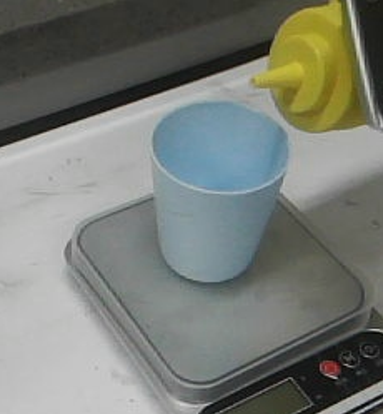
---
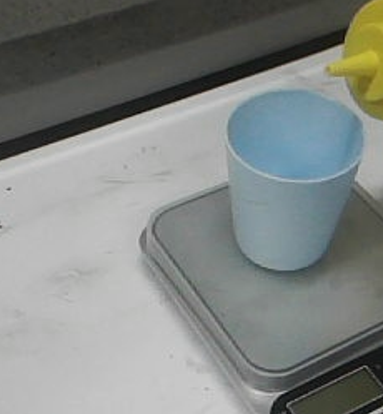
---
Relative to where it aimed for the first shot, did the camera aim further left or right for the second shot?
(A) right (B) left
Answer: (B)
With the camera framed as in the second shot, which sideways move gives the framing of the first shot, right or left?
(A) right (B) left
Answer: (A)
